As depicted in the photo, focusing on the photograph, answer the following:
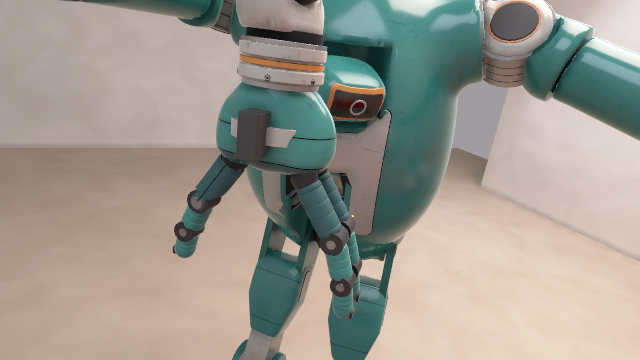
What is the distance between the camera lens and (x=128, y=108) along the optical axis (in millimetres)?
3479

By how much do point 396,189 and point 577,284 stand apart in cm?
229.1

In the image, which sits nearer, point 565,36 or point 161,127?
point 565,36

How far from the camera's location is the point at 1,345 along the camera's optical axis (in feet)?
4.453

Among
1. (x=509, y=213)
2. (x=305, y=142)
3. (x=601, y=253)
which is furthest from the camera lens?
(x=509, y=213)

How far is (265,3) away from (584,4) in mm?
3669

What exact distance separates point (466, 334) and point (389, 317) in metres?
0.347

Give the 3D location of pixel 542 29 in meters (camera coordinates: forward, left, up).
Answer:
(0.515, -0.295, 0.200)

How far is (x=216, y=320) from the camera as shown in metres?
1.616

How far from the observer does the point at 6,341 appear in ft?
4.515

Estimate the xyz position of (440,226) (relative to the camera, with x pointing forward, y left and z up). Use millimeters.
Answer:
(2847, -885, -341)

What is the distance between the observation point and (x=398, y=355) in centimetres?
156.7

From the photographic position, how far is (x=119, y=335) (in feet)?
4.826

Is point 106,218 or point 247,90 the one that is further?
point 106,218

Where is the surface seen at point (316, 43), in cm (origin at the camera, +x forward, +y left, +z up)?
(25.0, 0.2, 8.8)

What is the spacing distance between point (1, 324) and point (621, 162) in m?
3.696

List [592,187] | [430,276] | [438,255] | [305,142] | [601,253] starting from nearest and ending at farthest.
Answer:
[305,142]
[430,276]
[438,255]
[601,253]
[592,187]

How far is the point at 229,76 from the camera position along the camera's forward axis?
12.401 feet

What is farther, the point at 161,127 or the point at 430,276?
the point at 161,127

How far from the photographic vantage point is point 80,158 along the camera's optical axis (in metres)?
3.174

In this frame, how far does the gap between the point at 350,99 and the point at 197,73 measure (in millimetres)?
3463

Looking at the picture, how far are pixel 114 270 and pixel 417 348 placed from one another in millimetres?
1427

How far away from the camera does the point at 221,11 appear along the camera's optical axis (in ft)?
2.110
